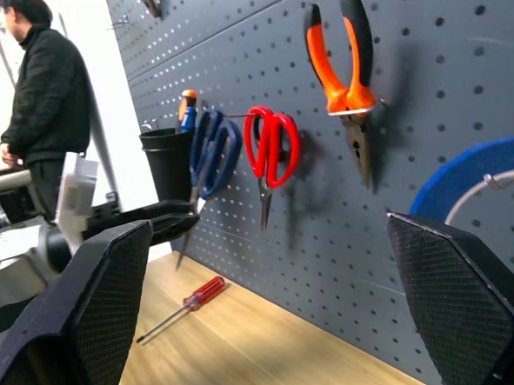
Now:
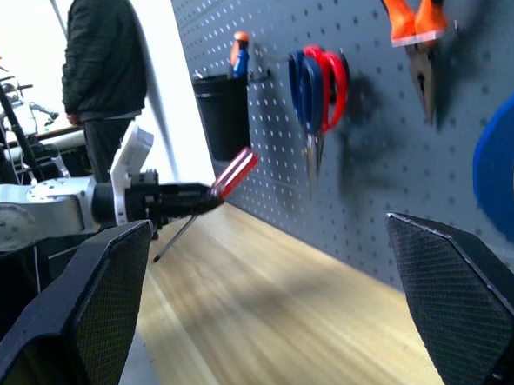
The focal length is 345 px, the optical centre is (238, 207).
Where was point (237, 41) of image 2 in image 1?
[186, 97]
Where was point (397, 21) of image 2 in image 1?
[332, 94]
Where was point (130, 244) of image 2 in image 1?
on the gripper
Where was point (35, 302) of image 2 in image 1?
on the gripper
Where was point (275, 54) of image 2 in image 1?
[222, 111]
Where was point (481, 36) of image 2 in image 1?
[404, 113]
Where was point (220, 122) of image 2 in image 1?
[168, 175]
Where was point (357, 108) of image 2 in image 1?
[300, 167]
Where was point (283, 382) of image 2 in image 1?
out of view
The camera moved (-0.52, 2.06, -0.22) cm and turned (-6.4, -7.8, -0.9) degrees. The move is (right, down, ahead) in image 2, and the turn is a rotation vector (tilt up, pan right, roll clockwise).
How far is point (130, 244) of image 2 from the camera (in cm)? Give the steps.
In image 1: it moves with the camera, so can't triangulate
Estimated depth ~ 8.4 cm
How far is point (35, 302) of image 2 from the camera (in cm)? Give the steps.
In image 1: it moves with the camera, so can't triangulate
Estimated depth ~ 6.3 cm
